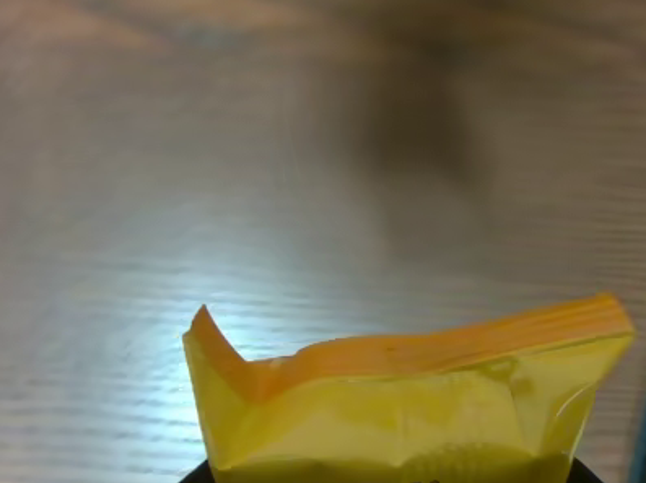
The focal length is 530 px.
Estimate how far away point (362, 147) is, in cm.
18.3
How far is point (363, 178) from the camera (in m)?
0.185
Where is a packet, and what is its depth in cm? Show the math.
Location: (392, 439)
Opposite edges: (203, 438), (582, 426)
Span in the image = √((582 - 203)² + (438 - 426)²) = 379 px
Physical span ≈ 4.9 cm
Depth = focal length × physical span / span in the image = 530 × 4.9 / 379 = 6.9 cm
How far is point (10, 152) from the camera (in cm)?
17.3
